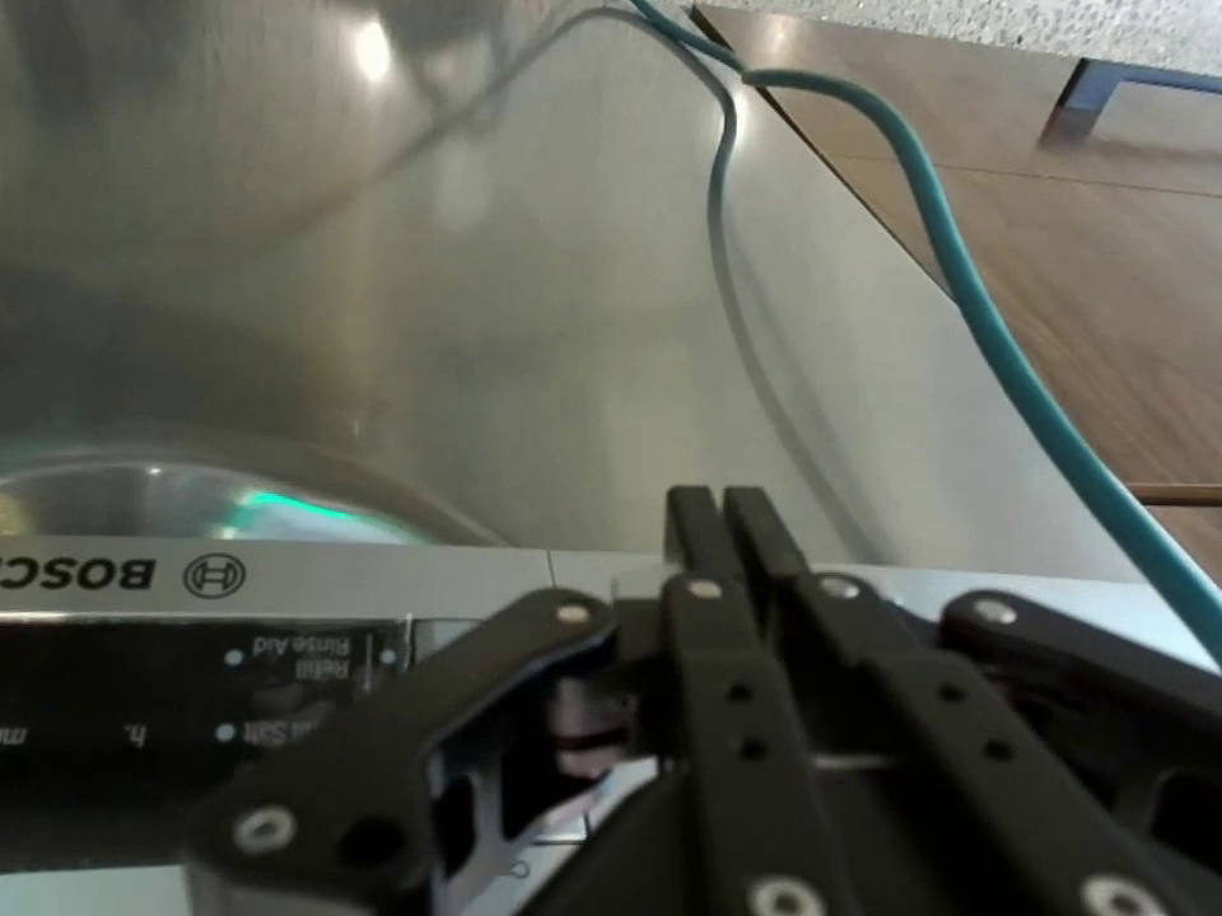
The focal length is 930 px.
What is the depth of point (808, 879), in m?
0.070
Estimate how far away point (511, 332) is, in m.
0.325
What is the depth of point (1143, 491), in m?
0.324
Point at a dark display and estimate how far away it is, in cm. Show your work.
Position in the image: (42, 763)
Endpoints: (68, 616), (70, 868)
Apparent span = sqrt((70 - 68)^2 + (868 - 616)^2) = 252 px
Actual span: about 4.6 cm
Depth = focal length * actual span / apparent span = 930 * 4.6 / 252 = 17.0 cm
